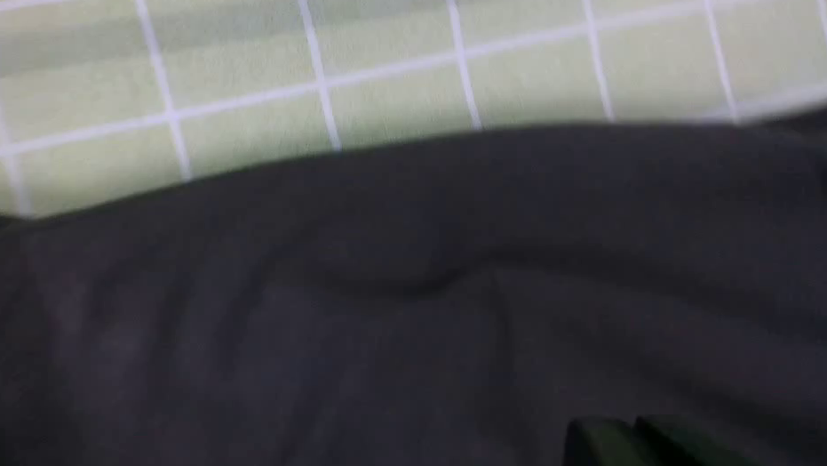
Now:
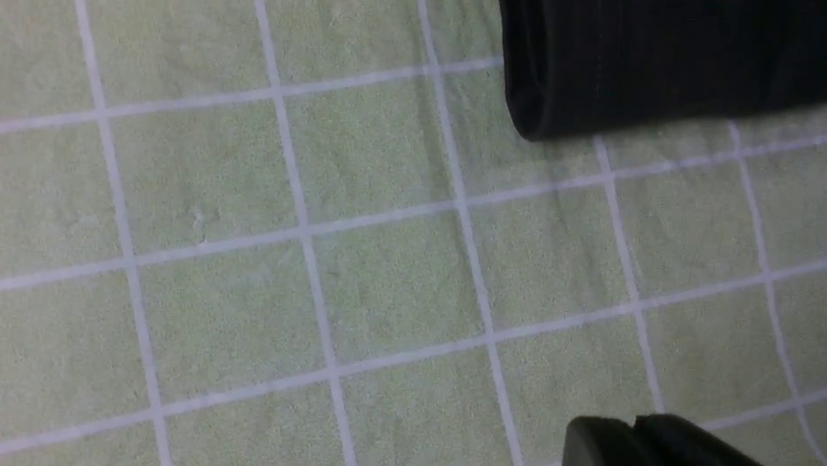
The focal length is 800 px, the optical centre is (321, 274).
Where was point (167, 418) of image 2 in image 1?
out of view
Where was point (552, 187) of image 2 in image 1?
out of view
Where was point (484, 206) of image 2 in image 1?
out of view
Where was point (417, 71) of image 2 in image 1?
out of view
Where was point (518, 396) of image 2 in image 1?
out of view
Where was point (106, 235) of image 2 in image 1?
out of view
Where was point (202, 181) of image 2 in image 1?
out of view
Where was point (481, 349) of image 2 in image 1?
out of view
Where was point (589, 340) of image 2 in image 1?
out of view
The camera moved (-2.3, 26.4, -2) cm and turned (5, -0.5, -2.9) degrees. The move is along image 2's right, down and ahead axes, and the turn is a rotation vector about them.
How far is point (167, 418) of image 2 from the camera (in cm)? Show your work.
In image 1: out of view, so can't triangulate
Estimated depth ≈ 20.9 cm
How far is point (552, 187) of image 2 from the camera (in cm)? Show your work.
In image 1: out of view, so can't triangulate
Estimated depth ≈ 24.0 cm
